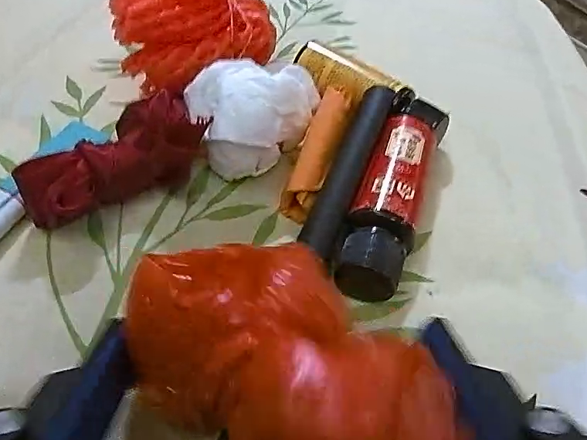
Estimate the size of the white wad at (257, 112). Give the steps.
Real size ≈ 3.9 cm
Edges: (236, 59), (277, 162)
Size in the image = √((277 − 236)² + (162 − 59)²) = 111 px
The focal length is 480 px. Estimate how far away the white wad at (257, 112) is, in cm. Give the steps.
Distance = focal length × real size / size in the image = 480 × 3.9 / 111 = 16.9 cm
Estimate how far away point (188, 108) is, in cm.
16.2
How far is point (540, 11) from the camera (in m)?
0.314
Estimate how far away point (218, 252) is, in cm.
10.6
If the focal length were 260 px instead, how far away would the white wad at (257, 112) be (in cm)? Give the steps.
Distance = focal length × real size / size in the image = 260 × 3.9 / 111 = 9.1 cm
